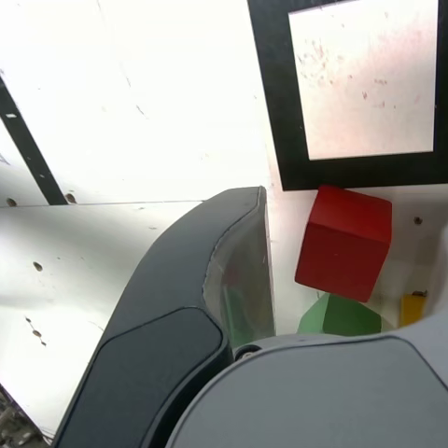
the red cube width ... 3.8 cm
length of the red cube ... 5.4 cm
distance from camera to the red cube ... 16.9 cm
